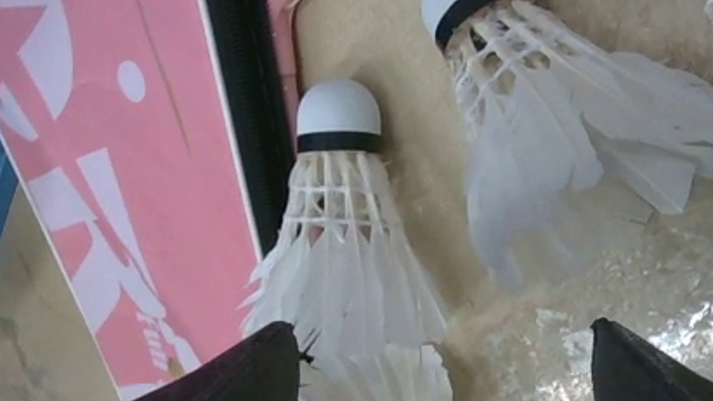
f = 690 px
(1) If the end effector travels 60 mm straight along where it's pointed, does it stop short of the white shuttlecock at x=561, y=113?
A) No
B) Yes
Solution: A
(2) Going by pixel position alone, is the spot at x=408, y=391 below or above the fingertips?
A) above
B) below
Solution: B
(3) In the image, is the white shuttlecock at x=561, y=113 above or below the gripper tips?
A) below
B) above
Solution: B
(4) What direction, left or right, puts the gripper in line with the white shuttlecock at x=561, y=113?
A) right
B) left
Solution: A
